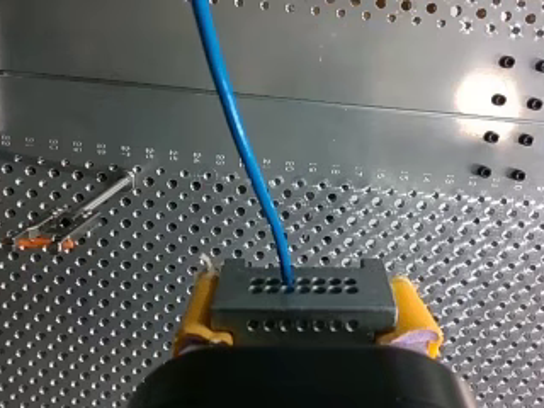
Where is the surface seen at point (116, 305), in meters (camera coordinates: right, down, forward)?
(-0.145, 0.095, 0.484)

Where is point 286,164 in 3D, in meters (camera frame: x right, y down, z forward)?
(0.013, -0.034, 0.441)

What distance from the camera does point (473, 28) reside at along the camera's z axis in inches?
15.94

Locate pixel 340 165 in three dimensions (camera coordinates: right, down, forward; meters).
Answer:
(0.059, -0.033, 0.440)

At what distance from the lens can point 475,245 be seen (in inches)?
17.94

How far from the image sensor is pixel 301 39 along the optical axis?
1.354 ft

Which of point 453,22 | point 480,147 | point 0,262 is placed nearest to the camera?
point 453,22

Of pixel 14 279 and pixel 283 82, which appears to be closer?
pixel 283 82

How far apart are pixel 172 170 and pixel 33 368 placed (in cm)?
24.5

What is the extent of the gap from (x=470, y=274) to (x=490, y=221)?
0.173 ft

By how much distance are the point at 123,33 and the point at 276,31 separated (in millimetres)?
121

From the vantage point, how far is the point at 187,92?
0.429 m

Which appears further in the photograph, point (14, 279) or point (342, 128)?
point (14, 279)

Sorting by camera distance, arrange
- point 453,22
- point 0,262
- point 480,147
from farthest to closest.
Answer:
point 0,262
point 480,147
point 453,22

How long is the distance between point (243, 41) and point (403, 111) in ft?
0.468

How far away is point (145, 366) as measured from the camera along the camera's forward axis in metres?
0.502

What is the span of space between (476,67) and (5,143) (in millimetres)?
396

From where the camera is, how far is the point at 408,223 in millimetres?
452

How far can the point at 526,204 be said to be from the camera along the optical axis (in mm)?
443

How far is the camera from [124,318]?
19.19 inches

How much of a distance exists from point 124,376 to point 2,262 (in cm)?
15.6

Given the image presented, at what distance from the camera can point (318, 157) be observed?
43.8 centimetres
